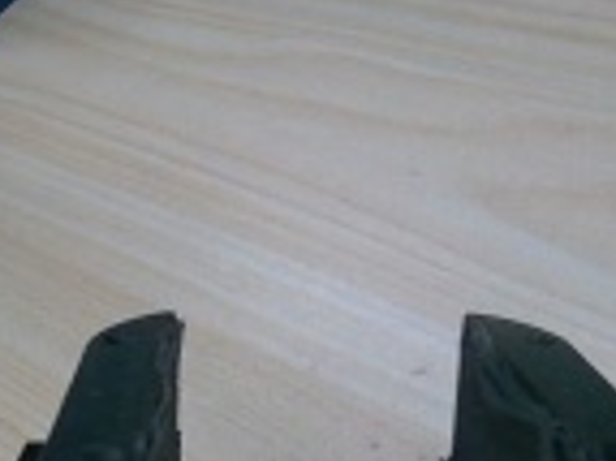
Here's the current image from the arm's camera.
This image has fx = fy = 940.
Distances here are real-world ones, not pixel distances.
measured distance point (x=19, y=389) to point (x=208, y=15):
12.3cm
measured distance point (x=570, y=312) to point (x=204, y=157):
9.4cm
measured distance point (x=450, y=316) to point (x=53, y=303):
8.6cm
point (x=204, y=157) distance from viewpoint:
22.5cm
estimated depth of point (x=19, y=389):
18.9cm
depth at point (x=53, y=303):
20.3cm
